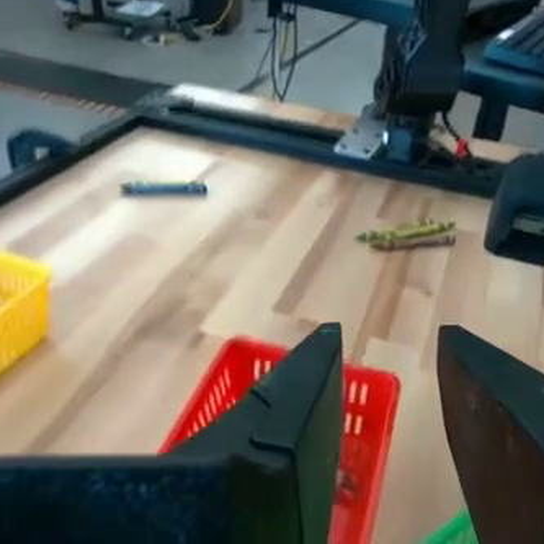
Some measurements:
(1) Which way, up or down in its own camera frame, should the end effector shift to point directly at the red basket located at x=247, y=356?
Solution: It's down.
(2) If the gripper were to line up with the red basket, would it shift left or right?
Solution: Confirmed: left.
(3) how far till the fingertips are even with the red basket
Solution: I'd say 0.194 m.
